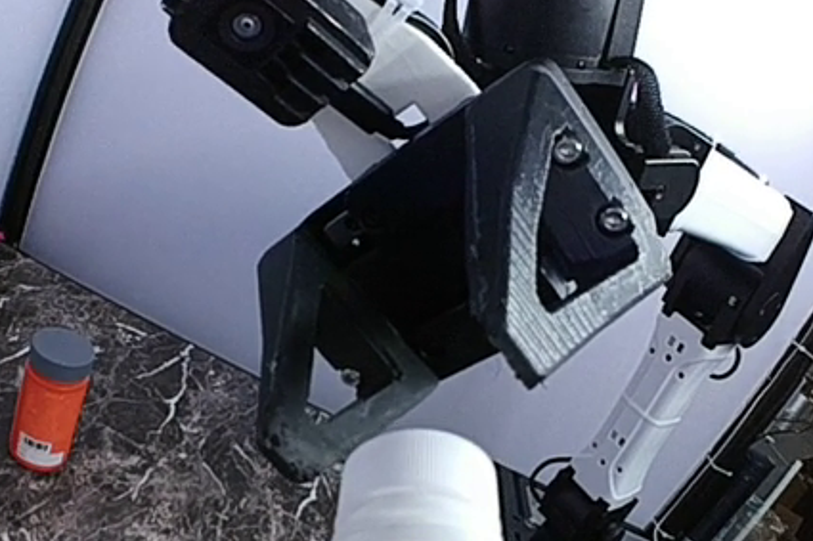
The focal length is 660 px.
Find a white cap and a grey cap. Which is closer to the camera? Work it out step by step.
White cap: at (417, 461), depth: about 10.7 cm
Grey cap: at (60, 356), depth: about 43.8 cm
Comparison: 10.7 < 43.8
Closer: white cap
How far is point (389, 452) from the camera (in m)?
0.11
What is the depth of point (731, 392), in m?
0.82
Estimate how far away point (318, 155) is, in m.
0.73
